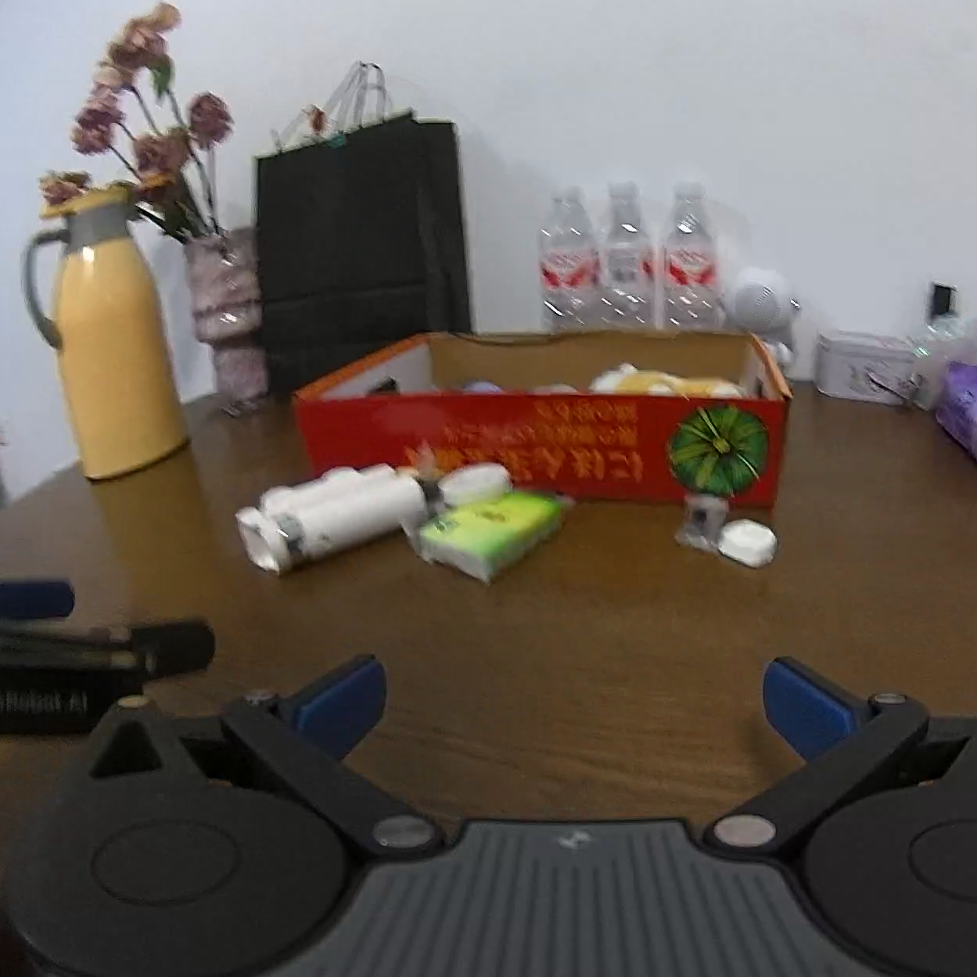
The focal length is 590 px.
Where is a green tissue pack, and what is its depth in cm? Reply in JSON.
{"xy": [494, 532], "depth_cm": 29.7}
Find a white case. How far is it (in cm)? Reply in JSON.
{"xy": [748, 544], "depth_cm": 29.5}
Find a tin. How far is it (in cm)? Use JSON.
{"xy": [862, 364], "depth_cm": 55.0}
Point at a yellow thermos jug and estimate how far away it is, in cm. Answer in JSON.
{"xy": [115, 360], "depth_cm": 44.8}
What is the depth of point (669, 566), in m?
0.297
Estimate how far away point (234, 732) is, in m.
0.073
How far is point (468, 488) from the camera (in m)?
0.326
